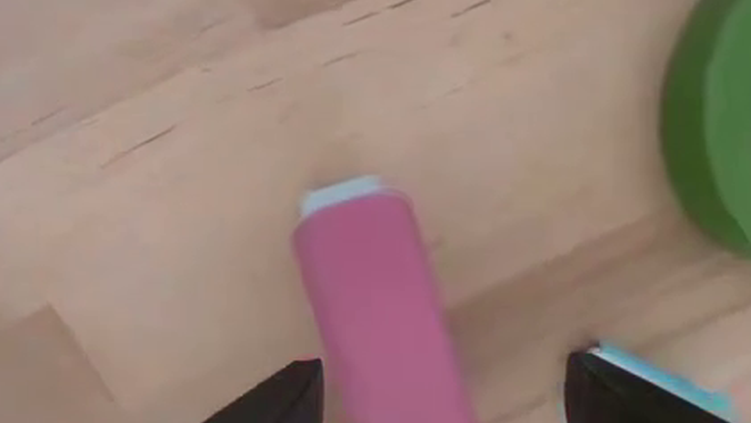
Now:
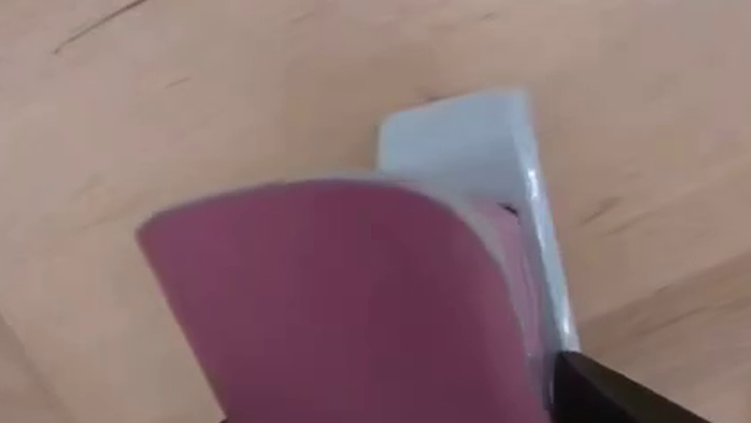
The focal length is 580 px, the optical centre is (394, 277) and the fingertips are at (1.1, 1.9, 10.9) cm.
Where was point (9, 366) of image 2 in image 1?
[67, 355]
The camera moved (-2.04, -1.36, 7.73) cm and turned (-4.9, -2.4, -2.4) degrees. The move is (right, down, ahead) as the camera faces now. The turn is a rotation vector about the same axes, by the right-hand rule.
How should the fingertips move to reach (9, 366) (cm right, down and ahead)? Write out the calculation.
In image 1: (67, 355)
Lens distortion: small
Without the rotation = (67, 355) rotated by (4.9, 2.4, 2.4) degrees = (98, 291)
Shift in x = 98 − 9 = 89 px
Pixels from centre = 98 − 394 = -296 px
Depth = (focal length × move right − pixels from centre × move ahead) ÷ shift = (580 × (-2.04) − (-296) × 7.73) ÷ 89 = (-1183.2 − (-2288.08)) ÷ 89 = 1104.88 ÷ 89 = 12.4 cm
Right of the camera = (x − centre x) × depth ÷ focal length = (9 − 394) × 12.4 ÷ 580 = -8.2 cm
Down from the camera = (y − centre y) × depth ÷ focal length = (366 − 277) × 12.4 ÷ 580 = 1.9 cm
From the fingertips = (right, down, depth) − fingertips = (-8.2, 1.9, 12.4) − (1.1, 1.9, 10.9) = (-9.3, 0.0, 1.5) cm
If I closed now, would that point be between the fingertips? no
